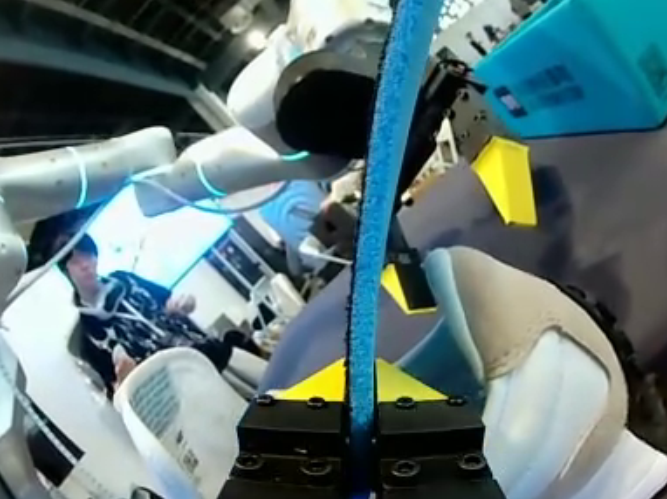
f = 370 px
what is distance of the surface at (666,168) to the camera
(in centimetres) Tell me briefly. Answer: Its depth is about 18.7 centimetres.
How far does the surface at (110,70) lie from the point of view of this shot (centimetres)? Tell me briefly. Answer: The surface at (110,70) sits about 419.0 centimetres away.
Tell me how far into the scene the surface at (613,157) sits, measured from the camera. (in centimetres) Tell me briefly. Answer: That's 26.2 centimetres.
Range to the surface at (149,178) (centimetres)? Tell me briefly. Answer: 59.7 centimetres, roughly.
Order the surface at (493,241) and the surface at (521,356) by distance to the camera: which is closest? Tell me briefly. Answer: That's the surface at (521,356).
